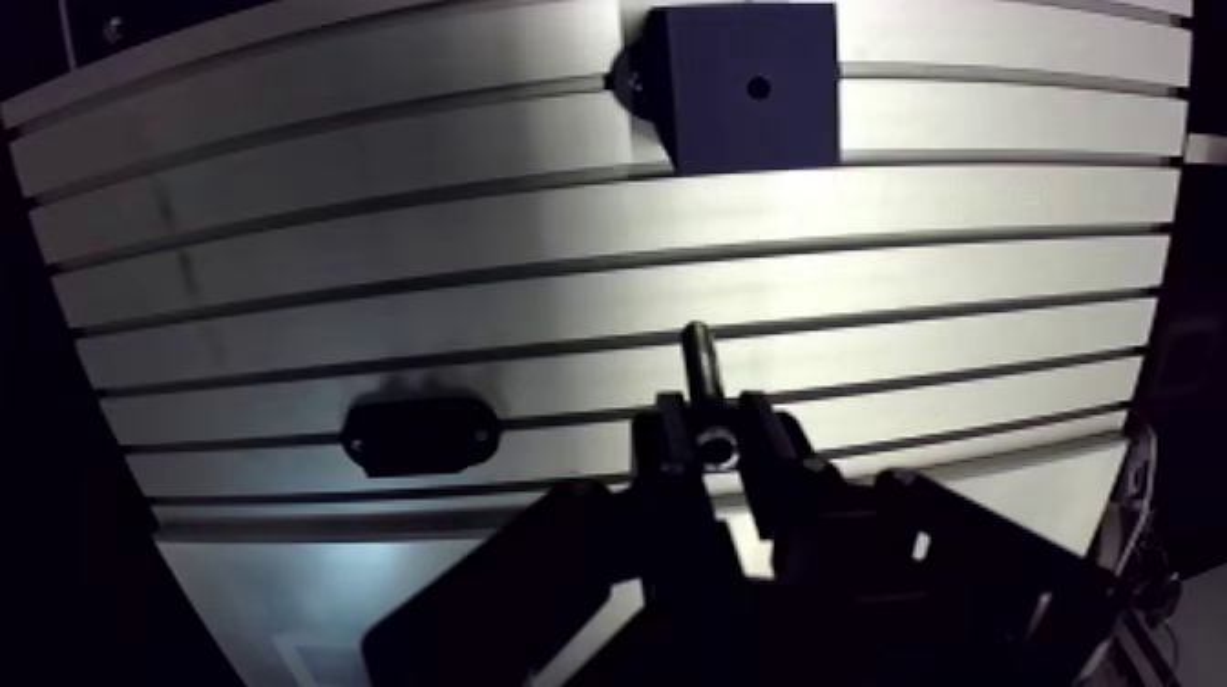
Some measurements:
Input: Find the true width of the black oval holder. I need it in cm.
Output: 4.7 cm
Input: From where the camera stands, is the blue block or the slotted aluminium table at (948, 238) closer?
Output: the blue block
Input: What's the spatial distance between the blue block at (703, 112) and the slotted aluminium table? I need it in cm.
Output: 20.2 cm
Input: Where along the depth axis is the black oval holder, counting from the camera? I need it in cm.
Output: 42.5 cm
